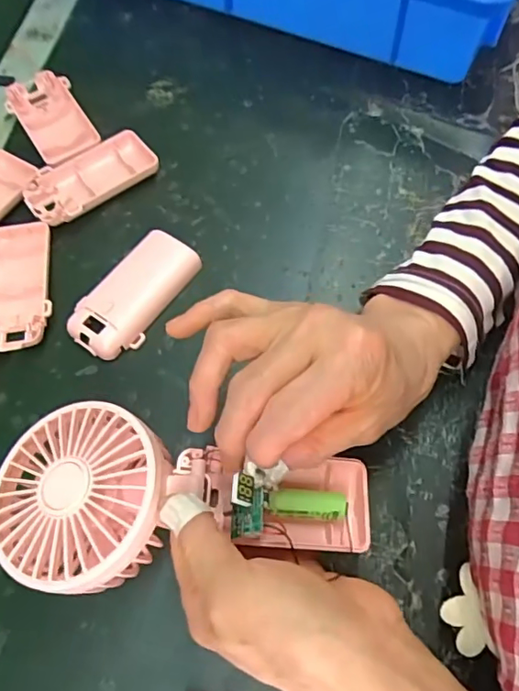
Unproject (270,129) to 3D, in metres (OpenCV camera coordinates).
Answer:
(0.008, -0.169, 0.426)

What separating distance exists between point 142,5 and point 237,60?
0.385 ft

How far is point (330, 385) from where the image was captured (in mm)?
221

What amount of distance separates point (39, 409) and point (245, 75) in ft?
1.048

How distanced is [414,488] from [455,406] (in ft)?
0.186

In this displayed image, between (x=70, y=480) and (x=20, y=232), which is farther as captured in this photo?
(x=20, y=232)

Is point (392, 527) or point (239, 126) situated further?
point (239, 126)

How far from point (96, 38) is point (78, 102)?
0.092m

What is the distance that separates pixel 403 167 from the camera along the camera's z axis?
40.4 centimetres

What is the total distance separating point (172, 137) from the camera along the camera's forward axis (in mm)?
431

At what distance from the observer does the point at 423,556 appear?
291 mm

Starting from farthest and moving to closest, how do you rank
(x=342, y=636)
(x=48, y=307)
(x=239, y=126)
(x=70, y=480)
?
(x=239, y=126) > (x=48, y=307) > (x=70, y=480) > (x=342, y=636)

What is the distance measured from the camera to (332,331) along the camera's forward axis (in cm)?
23.1

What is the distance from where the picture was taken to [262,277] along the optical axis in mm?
371

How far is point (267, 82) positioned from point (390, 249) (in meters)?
0.189

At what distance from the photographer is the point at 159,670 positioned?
27.2 centimetres

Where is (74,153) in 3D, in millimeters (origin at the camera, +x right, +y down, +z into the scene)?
(-140, -145, 410)

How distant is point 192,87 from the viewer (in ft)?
1.491

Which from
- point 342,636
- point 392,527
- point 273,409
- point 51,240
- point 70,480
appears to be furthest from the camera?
point 51,240

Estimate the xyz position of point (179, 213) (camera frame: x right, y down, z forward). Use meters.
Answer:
(-0.059, -0.096, 0.397)

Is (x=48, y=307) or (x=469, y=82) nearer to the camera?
(x=48, y=307)

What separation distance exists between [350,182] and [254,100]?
0.116m

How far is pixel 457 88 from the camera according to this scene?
0.439 meters
